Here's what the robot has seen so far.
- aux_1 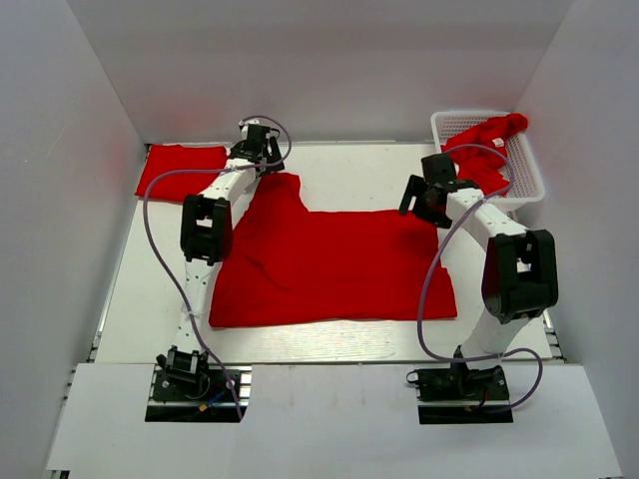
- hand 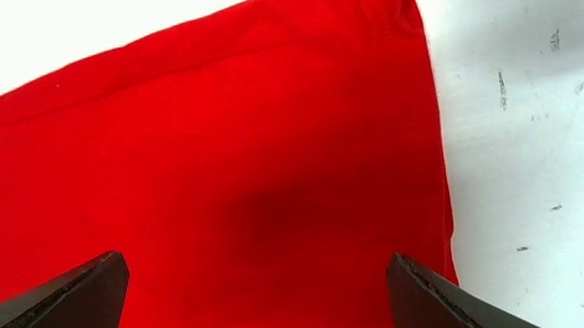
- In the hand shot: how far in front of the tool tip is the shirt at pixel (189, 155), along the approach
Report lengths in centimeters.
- 7.3 centimeters more.
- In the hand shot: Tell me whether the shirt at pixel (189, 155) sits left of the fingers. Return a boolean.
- True
